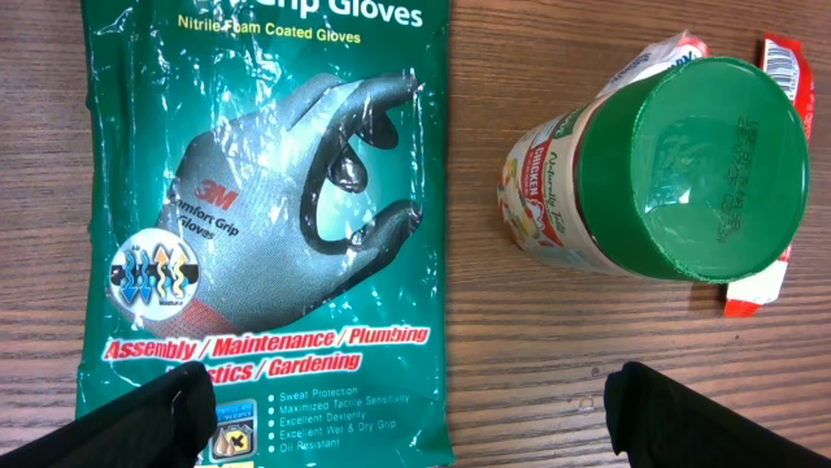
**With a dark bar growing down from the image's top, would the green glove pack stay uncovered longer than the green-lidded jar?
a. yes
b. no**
b

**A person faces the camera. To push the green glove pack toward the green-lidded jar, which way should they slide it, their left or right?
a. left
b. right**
a

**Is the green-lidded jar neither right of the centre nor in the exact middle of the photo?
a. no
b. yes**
a

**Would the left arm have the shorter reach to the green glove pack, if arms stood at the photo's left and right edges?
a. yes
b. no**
a

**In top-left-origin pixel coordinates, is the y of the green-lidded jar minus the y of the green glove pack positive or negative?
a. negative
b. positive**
b

